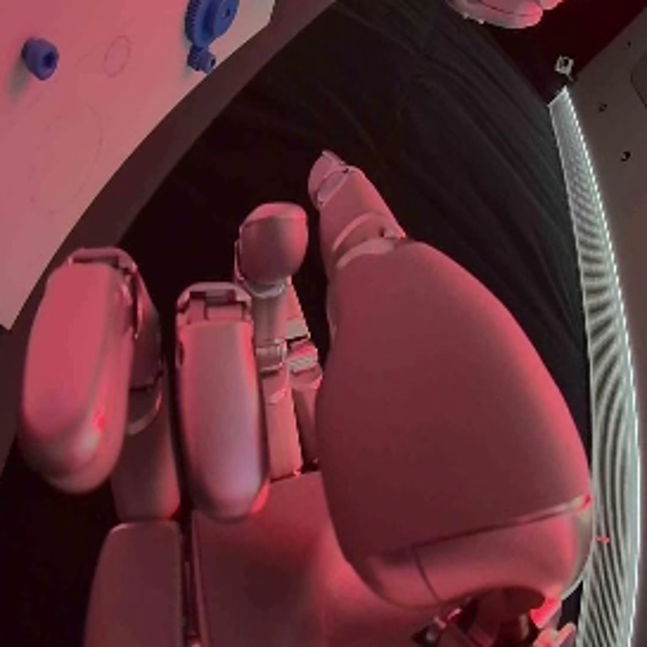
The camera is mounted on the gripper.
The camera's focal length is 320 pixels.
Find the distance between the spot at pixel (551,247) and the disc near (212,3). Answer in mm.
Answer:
~1904 mm
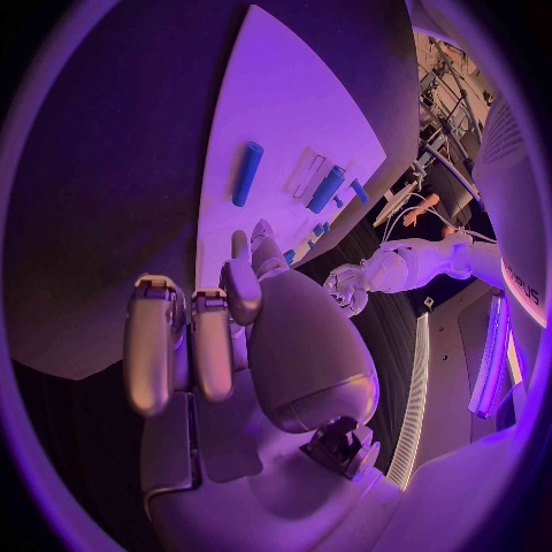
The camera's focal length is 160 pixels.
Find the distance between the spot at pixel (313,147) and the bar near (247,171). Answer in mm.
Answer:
~91 mm
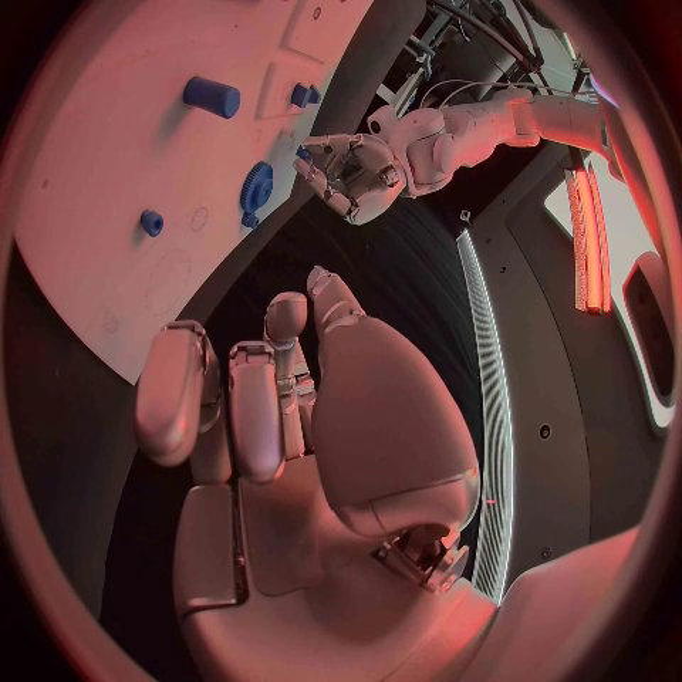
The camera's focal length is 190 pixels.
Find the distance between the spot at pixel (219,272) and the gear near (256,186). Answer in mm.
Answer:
~140 mm
